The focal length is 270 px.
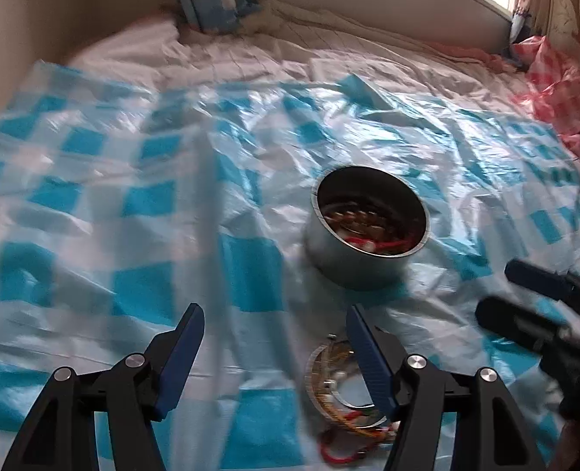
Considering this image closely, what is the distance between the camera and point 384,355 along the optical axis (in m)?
0.080

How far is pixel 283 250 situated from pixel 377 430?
0.507 feet

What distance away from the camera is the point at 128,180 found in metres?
0.260

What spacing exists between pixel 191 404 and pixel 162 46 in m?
0.697

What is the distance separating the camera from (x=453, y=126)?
385mm

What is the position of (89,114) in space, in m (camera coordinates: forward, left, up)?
(0.288, 0.299, 0.186)

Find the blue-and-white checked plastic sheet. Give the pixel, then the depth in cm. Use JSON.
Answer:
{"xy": [102, 201], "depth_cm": 22.5}

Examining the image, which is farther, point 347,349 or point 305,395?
point 347,349

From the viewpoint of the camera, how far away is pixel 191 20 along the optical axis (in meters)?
0.570

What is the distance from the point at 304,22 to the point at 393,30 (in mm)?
375

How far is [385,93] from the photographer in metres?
0.444

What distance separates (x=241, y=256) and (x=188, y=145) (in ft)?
0.631

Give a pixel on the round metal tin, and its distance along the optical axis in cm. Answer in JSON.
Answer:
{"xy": [366, 236], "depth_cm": 22.0}

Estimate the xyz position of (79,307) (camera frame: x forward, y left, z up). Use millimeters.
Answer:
(151, 159, -54)

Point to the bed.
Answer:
(284, 58)

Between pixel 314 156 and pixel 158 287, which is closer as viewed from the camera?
pixel 158 287

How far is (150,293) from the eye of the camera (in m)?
0.181

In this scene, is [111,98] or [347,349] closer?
[347,349]

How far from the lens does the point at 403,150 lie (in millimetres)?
335

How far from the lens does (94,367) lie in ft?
0.440
